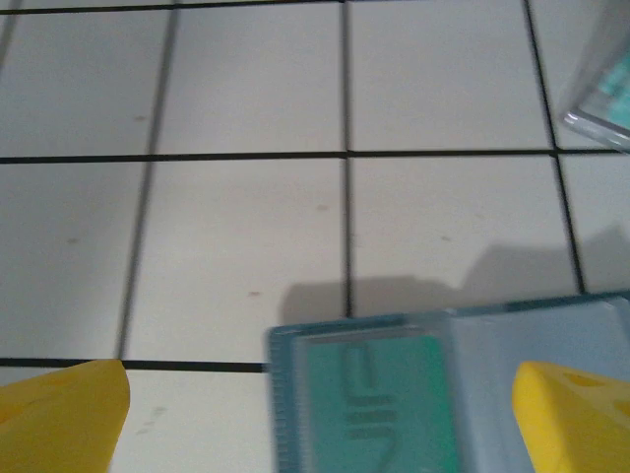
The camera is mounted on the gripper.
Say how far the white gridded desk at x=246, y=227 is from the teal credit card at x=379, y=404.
3.8 inches
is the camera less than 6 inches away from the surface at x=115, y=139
Nope
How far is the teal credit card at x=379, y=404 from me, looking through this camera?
6.0 inches
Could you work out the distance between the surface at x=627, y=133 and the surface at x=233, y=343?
8.1 inches
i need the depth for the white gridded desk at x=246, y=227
7.2 inches
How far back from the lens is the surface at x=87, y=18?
9.0 inches
